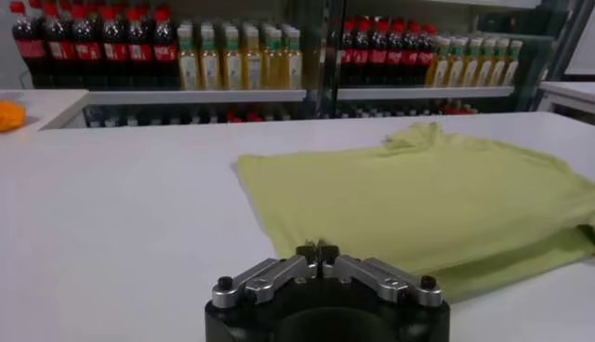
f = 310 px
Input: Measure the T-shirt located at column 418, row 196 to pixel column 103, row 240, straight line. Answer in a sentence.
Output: The distance is about 14.5 inches.
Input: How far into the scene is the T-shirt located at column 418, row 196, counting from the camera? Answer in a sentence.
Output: The T-shirt located at column 418, row 196 sits about 16.0 inches away.
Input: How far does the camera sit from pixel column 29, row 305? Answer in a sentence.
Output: It's 9.1 inches away.
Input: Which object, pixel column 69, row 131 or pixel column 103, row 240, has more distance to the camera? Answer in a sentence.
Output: The farther one is pixel column 69, row 131.
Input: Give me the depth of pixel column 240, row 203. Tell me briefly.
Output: Close to 14.5 inches.
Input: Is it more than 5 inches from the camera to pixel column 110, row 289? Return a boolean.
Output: true
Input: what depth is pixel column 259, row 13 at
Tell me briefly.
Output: Maybe 48.1 inches.
